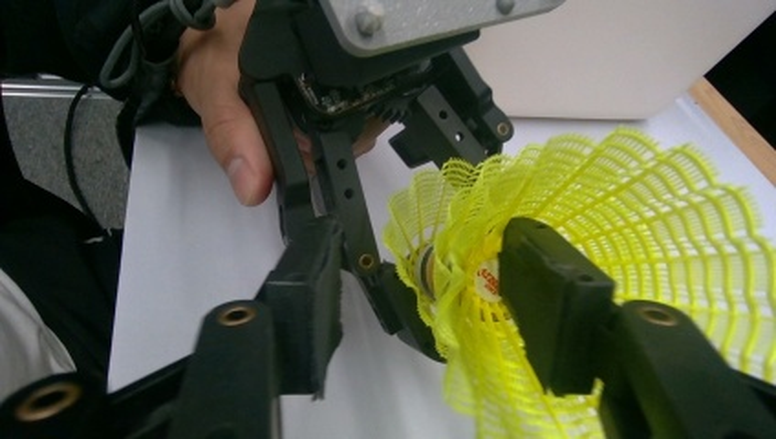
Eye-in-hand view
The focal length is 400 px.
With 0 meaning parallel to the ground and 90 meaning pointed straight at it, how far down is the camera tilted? 55 degrees.
